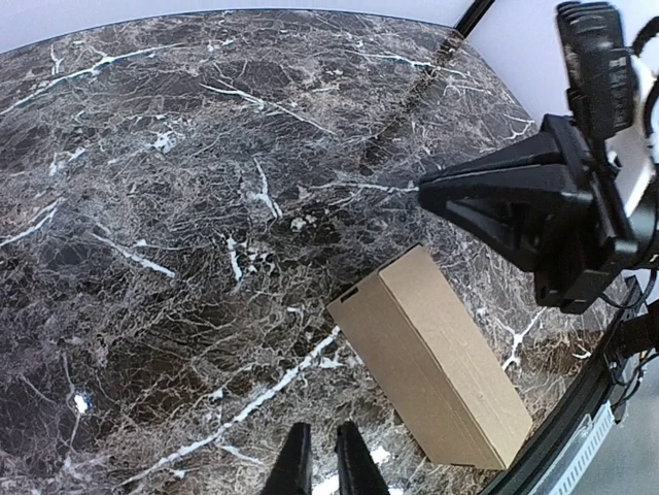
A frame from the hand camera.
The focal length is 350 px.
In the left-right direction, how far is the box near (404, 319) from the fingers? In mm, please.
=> 52 right
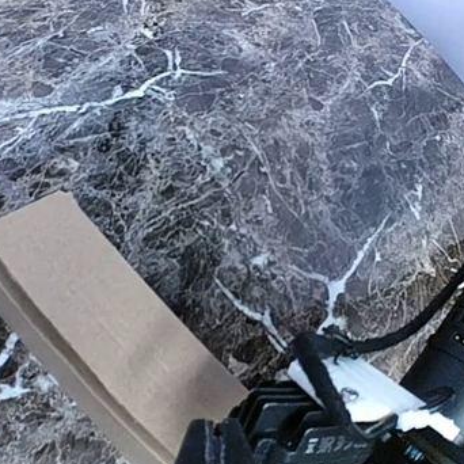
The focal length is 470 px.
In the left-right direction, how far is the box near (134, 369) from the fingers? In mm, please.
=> 33 left
